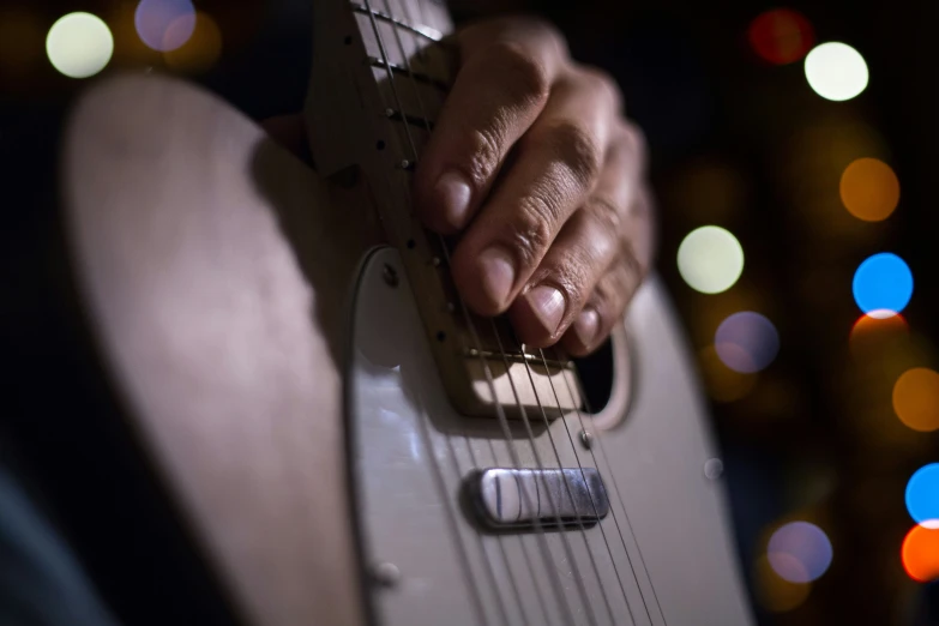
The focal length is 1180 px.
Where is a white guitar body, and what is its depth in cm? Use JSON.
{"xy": [357, 398], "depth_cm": 50.5}
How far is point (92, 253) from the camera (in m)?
0.454
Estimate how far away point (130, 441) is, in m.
0.437
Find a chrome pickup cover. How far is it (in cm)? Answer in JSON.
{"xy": [539, 497], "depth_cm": 56.1}
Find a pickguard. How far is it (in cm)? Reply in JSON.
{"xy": [534, 565], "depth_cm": 54.2}
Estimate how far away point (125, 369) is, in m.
0.443
